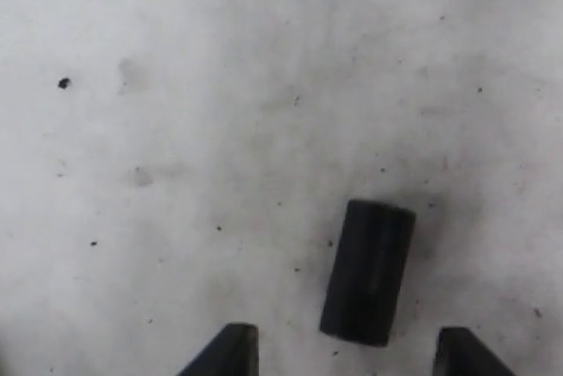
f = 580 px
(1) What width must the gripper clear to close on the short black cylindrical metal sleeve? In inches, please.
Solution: 0.7 inches
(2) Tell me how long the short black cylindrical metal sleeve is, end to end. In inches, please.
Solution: 1.3 inches
